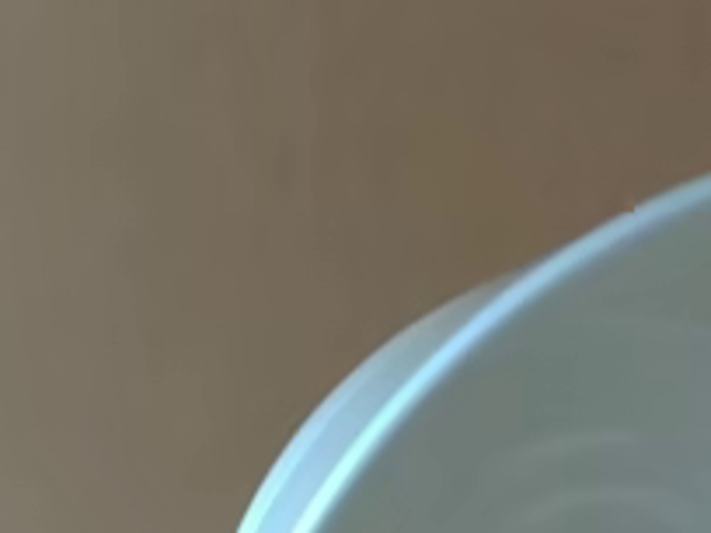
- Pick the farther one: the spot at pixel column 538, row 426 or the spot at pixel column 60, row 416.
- the spot at pixel column 60, row 416
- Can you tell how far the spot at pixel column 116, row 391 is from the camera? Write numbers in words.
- thirty-seven centimetres
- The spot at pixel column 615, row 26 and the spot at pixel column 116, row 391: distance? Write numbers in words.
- twenty centimetres
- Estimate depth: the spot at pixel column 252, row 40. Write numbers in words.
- thirty-six centimetres
